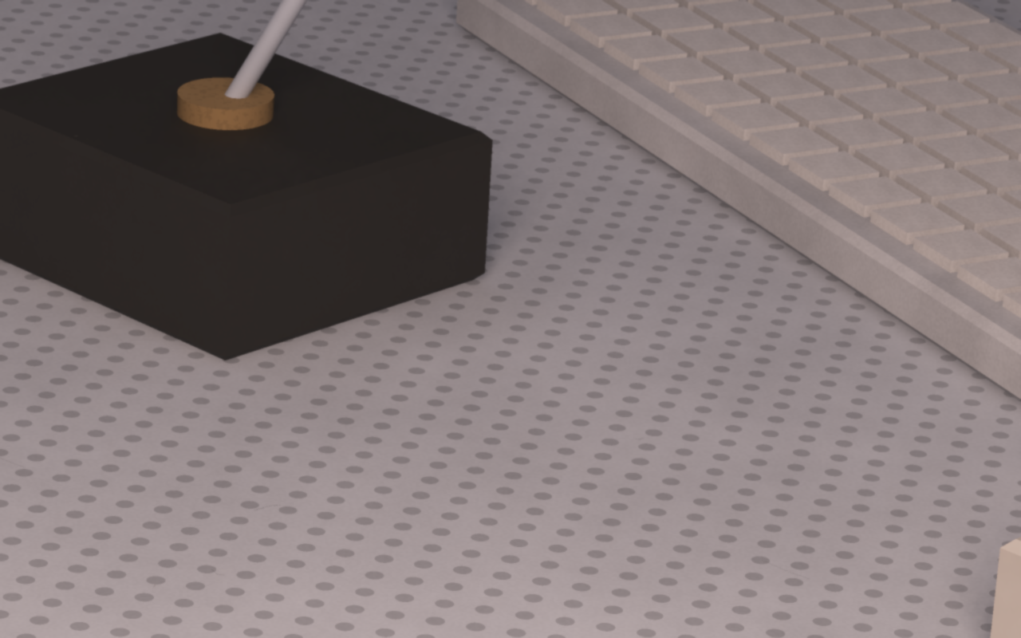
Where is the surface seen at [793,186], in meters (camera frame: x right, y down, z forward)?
(0.069, -0.032, 1.040)

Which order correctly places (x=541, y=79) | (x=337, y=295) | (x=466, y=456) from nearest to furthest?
(x=466, y=456)
(x=337, y=295)
(x=541, y=79)

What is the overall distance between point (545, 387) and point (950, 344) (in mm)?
97

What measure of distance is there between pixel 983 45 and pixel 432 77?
0.15 metres

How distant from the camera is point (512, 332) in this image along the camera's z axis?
3.213 ft

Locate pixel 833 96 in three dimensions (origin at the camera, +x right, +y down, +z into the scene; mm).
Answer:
(83, -57, 1101)

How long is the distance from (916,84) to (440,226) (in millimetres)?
173

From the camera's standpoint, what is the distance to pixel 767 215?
1044 millimetres

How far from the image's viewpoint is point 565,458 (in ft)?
3.00

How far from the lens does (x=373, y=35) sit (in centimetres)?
117.4

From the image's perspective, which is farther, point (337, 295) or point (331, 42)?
point (331, 42)

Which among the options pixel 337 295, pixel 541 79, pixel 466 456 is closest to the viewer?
pixel 466 456

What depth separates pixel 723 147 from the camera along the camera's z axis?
1.06 meters

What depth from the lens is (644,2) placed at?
1159 mm

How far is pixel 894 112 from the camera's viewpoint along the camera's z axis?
3.569 feet

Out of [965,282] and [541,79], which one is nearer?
[965,282]

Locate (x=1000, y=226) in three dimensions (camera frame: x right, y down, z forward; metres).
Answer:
(0.116, -0.022, 1.013)

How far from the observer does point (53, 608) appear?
83.4 centimetres

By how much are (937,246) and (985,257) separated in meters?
0.01

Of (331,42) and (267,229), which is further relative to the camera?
(331,42)

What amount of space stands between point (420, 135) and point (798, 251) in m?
0.10

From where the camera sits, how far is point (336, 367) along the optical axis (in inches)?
37.58

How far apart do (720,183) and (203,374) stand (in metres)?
0.17
